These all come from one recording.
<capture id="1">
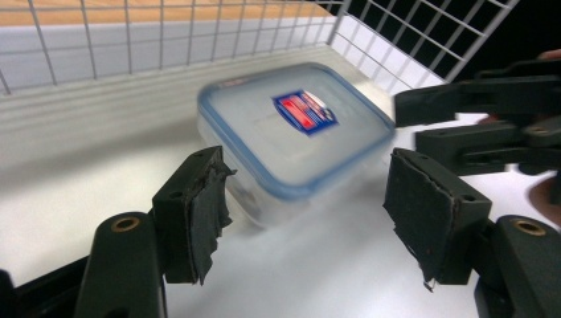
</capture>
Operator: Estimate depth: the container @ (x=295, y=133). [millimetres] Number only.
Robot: 170
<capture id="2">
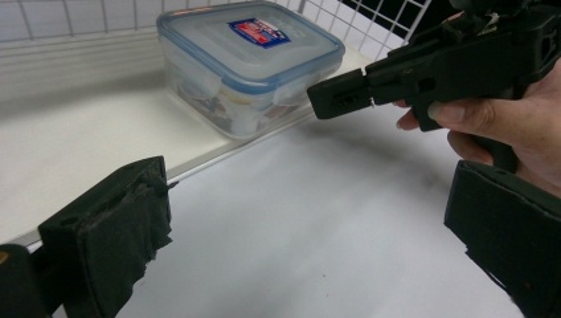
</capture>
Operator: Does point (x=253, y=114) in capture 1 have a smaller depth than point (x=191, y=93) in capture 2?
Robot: Yes.
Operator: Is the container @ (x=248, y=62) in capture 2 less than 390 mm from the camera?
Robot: Yes.
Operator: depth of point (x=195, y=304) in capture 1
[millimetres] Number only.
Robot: 155
